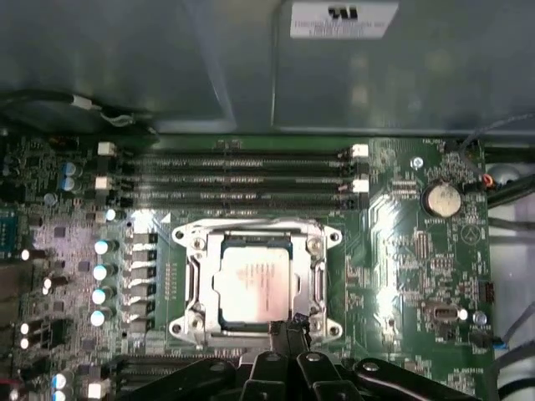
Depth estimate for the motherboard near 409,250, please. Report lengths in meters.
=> 0.204 m
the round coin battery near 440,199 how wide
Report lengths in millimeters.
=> 23 mm
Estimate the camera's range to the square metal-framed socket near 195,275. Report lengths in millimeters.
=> 199 mm
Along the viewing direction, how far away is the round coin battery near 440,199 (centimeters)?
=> 20.1 cm
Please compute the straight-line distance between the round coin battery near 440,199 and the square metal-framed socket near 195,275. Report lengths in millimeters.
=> 156 mm
